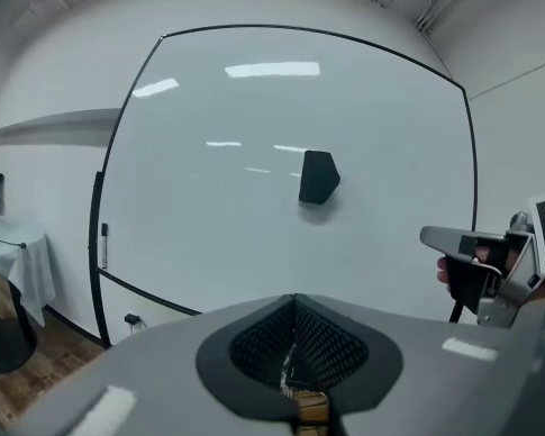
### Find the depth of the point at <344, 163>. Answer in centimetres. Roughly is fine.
36cm

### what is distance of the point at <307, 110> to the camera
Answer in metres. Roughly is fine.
0.37m

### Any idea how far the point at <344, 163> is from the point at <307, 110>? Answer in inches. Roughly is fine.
6in

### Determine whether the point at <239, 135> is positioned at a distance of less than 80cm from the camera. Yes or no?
yes

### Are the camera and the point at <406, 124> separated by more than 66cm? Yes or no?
no

